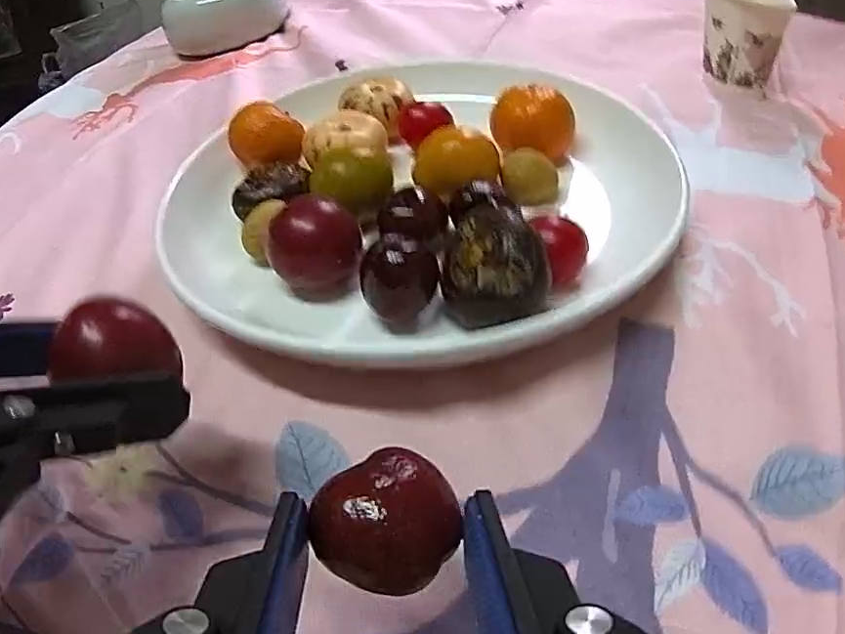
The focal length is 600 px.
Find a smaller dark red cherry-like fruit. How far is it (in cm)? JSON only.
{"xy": [386, 522], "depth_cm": 11.6}
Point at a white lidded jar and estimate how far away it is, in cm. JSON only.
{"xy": [223, 4], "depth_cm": 51.2}
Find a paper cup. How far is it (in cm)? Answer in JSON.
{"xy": [745, 28], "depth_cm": 31.5}
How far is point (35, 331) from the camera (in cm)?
15.7
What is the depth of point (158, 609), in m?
0.173
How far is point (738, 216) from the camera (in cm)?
26.2
